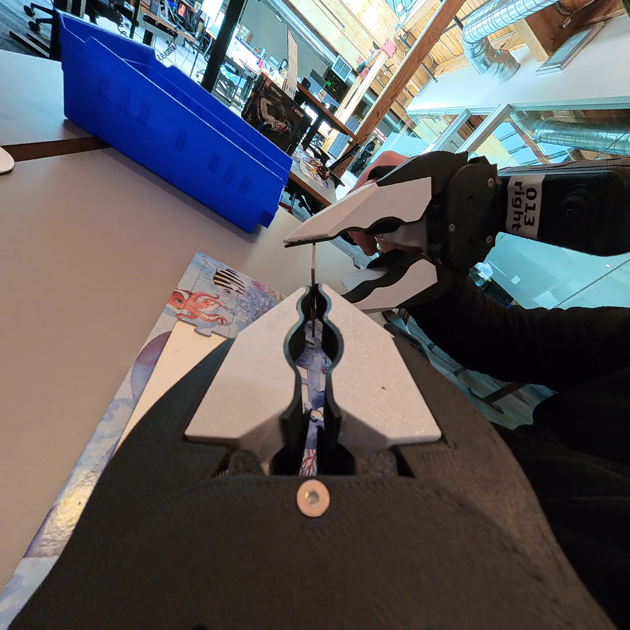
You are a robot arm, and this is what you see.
> What distance separates point column 155, row 408 from the camera?
a. 4.7 cm
b. 7.1 cm
b
> Estimate how far point column 115, row 236 lies from point column 137, row 63 in the physical scene.
a. 54.6 cm
b. 36.9 cm
c. 80.7 cm
b
> how far away is point column 60, row 25 from the camera in this shot
a. 28.1 cm
b. 13.6 cm
a
> From this vantage point, how far off is point column 354, row 223?
a. 23.6 cm
b. 15.9 cm
b
> Depth ordering question: point column 175, row 293 in front of point column 404, row 503 relative to the camera?
a. Yes
b. No
b
